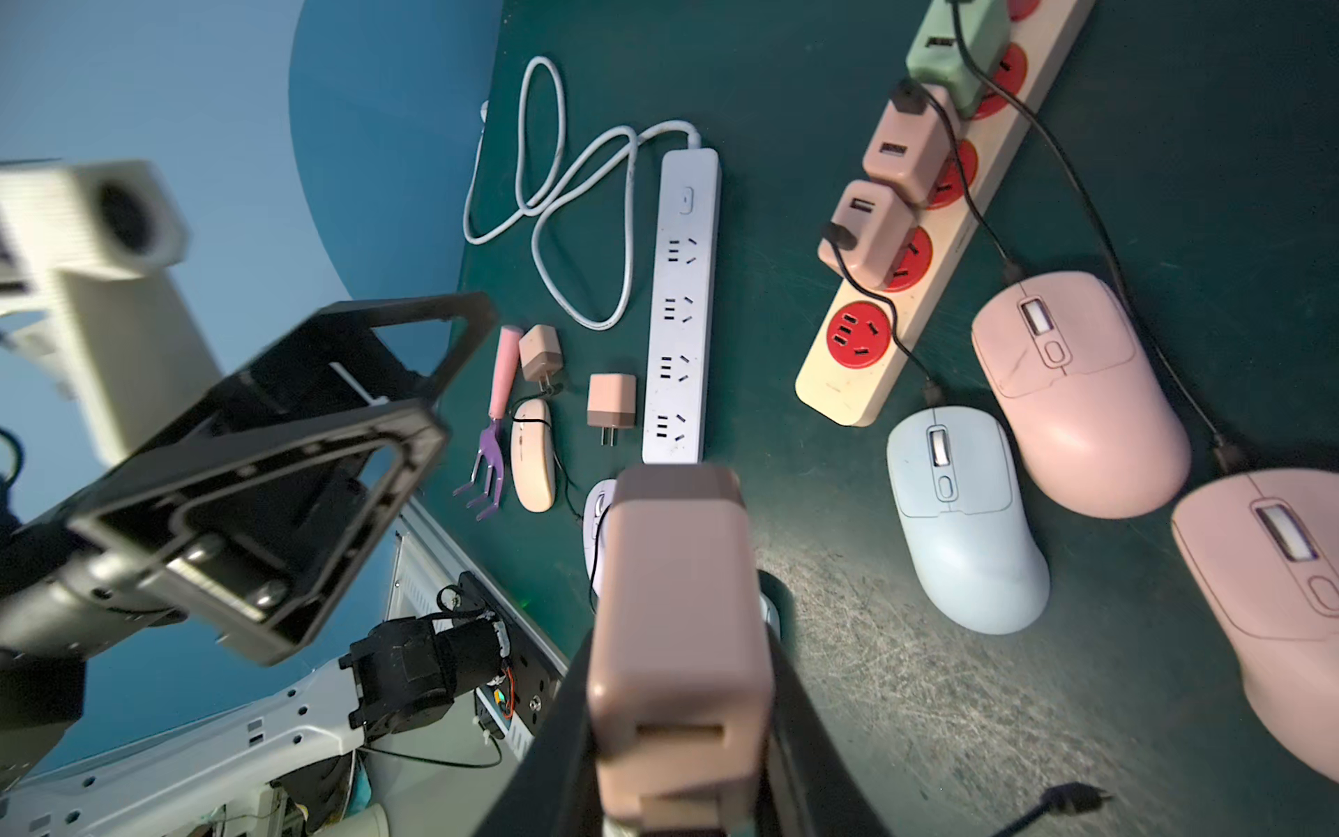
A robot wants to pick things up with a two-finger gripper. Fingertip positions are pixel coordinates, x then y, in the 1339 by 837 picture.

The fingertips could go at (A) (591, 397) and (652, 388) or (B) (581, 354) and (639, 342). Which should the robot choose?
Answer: A

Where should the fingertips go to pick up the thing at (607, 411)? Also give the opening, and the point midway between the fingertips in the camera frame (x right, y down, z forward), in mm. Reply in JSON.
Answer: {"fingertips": [[599, 432], [642, 370]], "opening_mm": 75, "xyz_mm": [-44, 5, 431]}

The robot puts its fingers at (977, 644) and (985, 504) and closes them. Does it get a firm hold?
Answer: No

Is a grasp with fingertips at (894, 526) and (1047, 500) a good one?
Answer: Yes

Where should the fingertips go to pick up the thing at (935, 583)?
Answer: [[891, 526], [1054, 507]]

